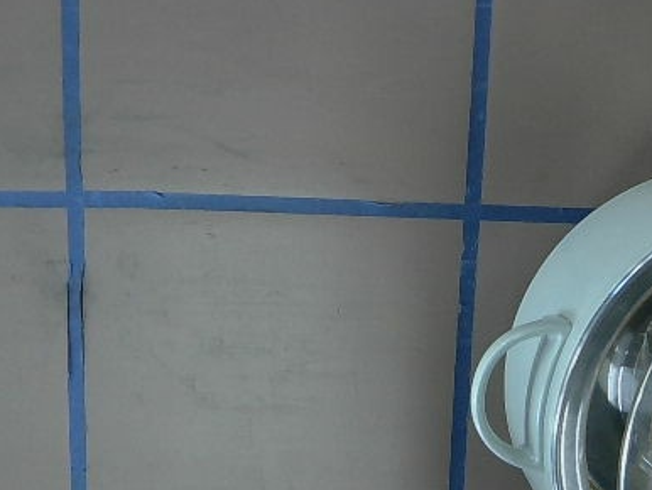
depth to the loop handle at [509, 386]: 17 inches.
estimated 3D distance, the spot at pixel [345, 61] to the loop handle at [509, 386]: 8 inches.
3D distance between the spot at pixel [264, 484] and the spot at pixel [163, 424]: 3 inches.
